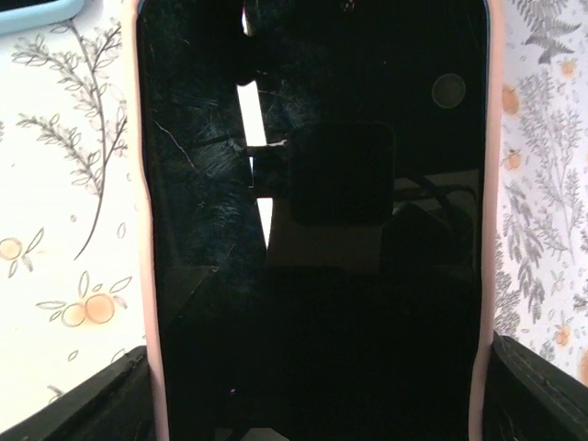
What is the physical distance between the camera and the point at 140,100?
7.9 centimetres

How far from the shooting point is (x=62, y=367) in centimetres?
17.0

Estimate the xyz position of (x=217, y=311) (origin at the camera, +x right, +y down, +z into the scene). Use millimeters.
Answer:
(-16, 19, 82)

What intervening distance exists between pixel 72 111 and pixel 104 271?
71 millimetres

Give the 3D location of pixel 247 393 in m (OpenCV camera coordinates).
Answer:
(-0.010, 0.036, 0.083)

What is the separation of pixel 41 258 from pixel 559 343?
346 millimetres

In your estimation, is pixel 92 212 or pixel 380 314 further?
pixel 92 212

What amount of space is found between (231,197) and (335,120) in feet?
0.09

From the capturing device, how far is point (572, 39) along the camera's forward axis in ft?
1.04

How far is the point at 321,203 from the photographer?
8.2 cm

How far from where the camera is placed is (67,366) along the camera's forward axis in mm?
171

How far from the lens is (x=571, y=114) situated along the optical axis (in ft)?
1.03

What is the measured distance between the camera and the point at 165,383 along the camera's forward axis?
83 millimetres

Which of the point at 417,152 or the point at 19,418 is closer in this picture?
the point at 417,152

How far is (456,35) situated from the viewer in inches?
3.04

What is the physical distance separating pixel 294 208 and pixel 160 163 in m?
0.03

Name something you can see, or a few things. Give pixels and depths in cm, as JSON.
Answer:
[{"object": "phone", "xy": [317, 230], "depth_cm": 8.2}]

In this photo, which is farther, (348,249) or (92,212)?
(92,212)
